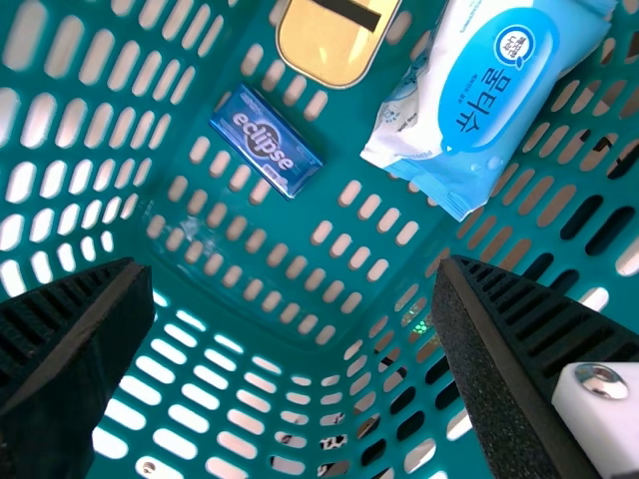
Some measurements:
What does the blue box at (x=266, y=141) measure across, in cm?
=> That'd be about 3.8 centimeters.
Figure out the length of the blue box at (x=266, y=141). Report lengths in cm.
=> Maybe 7.5 centimeters.
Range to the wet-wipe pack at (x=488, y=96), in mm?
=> The depth is 216 millimeters.
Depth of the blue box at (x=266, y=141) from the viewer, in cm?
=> 26.3 centimeters from the camera.
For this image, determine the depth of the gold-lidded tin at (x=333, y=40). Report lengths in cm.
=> 21.7 centimeters or so.
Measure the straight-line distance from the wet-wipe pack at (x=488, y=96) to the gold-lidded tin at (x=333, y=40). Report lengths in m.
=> They're about 0.092 meters apart.
